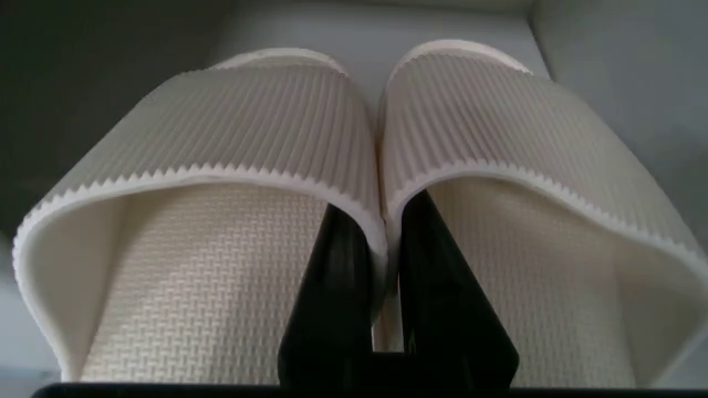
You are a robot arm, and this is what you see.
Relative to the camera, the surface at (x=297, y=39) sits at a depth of 33 cm.
